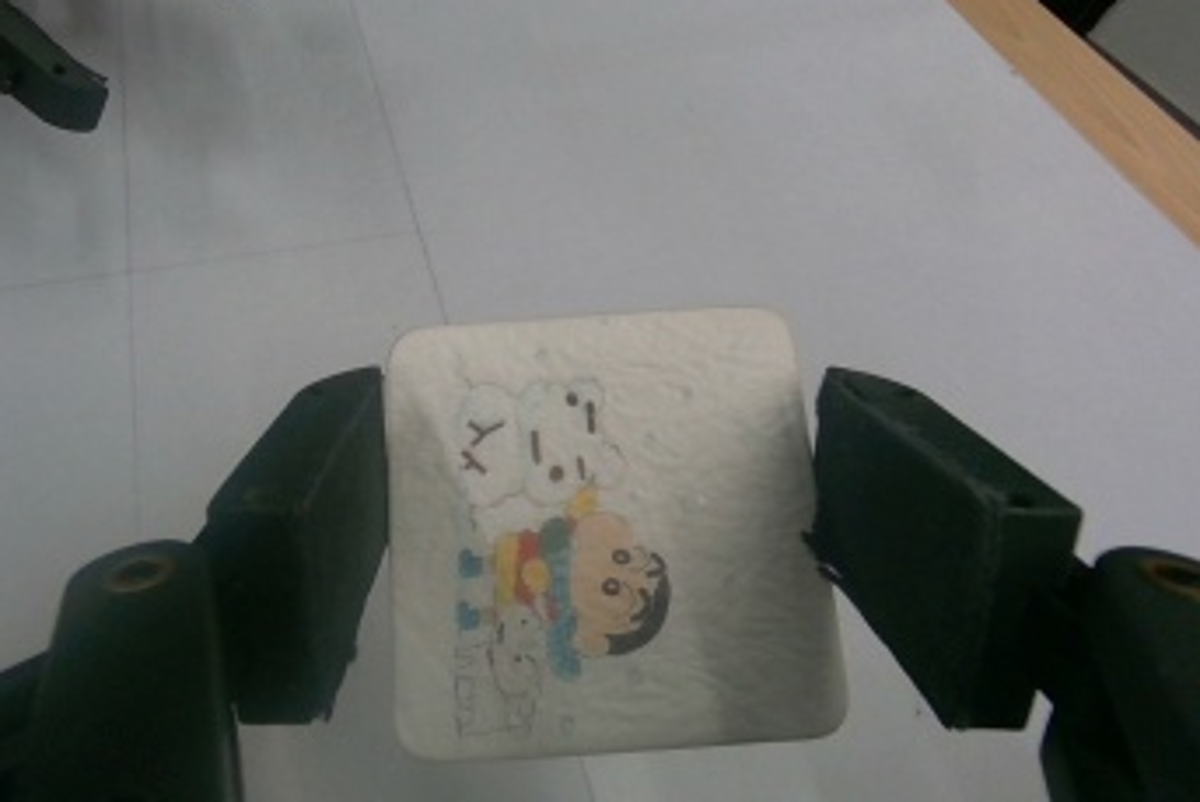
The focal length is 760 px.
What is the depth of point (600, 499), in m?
0.085
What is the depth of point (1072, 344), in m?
0.263
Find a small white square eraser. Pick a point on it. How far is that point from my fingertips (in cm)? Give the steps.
Where the fingertips would meet: pixel (594, 425), depth: about 11.2 cm
Small white square eraser: pixel (613, 604), depth: about 8.2 cm
Forward = object depth - fingertip depth = 8.2 - 11.2 = -3.0 cm
Right of the fingertips: about 0.0 cm
Down from the fingertips: about 1.8 cm
Total distance = sqrt(forward^2 + right^2 + down^2) = sqrt((-3.0)^2 + 0.0^2 + 1.8^2) = 3.5 cm
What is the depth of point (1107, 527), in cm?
22.3
